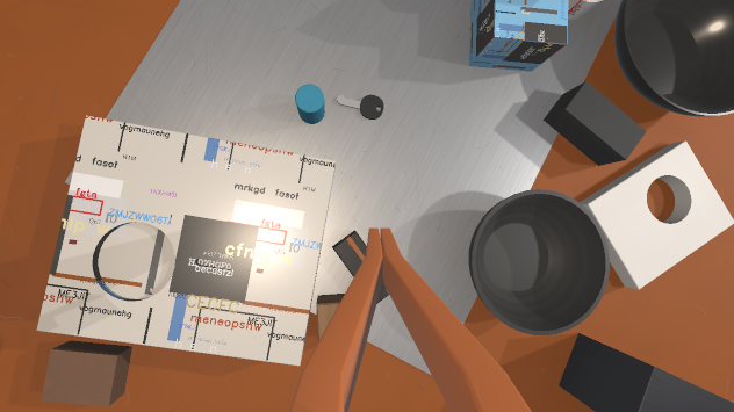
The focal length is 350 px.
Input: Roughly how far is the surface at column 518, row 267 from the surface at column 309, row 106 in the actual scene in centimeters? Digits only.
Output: 19.7
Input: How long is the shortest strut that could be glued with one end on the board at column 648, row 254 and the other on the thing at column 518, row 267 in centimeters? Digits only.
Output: 2.4
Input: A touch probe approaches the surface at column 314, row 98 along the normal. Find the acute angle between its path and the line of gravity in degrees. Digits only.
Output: 0
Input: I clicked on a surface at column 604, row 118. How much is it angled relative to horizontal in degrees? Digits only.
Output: 0
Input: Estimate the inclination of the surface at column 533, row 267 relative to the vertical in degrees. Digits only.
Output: 90
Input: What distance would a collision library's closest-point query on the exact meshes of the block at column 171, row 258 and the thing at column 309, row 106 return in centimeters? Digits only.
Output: 3.0
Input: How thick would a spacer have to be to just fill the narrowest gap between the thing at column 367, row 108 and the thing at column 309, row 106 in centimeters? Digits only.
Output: 1.1
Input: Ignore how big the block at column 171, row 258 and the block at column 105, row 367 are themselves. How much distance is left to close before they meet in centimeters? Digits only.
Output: 1.5
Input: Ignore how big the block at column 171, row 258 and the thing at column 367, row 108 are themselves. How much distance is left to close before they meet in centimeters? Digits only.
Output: 4.5
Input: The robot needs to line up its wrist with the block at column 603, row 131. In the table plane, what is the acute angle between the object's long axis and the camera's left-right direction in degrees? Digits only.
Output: 38
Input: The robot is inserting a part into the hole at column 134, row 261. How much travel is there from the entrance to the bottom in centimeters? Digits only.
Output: 0.5
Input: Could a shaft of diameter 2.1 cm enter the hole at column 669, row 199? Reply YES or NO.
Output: YES
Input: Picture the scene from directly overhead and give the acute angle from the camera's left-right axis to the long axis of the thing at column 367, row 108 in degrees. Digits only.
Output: 3
